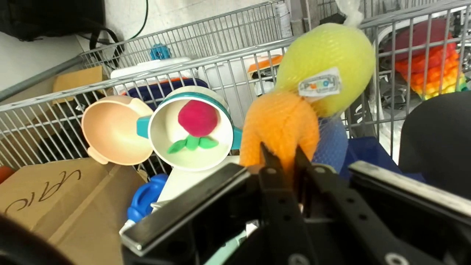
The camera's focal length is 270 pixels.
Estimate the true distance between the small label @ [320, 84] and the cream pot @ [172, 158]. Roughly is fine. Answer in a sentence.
A straight line from the small label @ [320, 84] to the cream pot @ [172, 158] would be 0.31 meters long.
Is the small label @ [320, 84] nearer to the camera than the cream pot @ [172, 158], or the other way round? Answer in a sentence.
Between the cream pot @ [172, 158] and the small label @ [320, 84], the one that comes first in depth is the small label.
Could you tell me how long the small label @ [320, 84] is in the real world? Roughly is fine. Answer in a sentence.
A ruler laid along the small label @ [320, 84] would read about 0.03 meters.
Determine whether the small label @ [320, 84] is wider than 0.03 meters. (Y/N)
N
